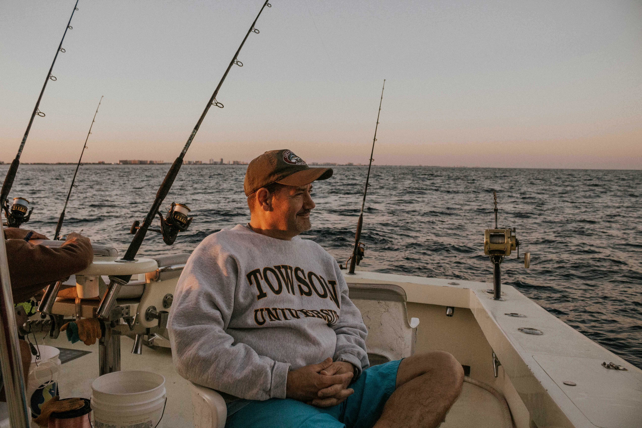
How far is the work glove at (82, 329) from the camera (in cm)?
192.9
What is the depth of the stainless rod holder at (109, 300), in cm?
187.1
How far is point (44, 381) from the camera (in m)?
2.006
